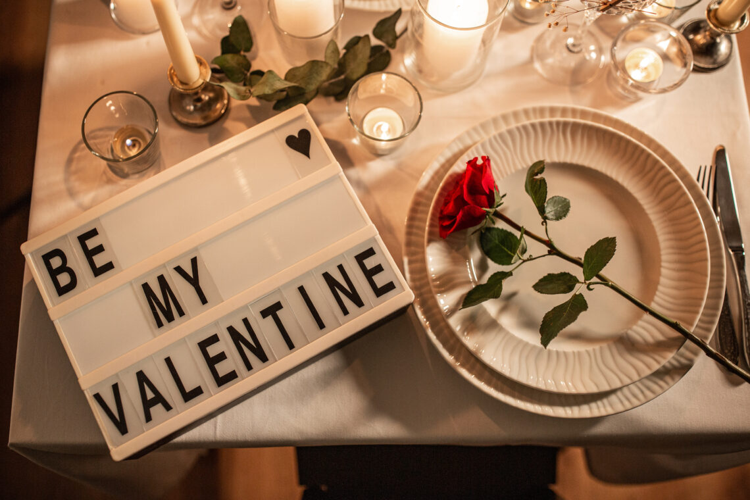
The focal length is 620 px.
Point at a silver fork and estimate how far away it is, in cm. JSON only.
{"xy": [724, 316], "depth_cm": 54.4}
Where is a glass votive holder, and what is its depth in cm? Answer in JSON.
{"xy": [122, 132], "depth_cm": 58.3}
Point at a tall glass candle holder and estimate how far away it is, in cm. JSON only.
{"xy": [383, 111], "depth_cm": 59.3}
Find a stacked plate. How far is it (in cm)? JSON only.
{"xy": [599, 210], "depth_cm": 55.0}
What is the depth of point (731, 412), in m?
0.539
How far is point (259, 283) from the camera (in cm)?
48.0
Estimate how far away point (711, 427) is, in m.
0.538
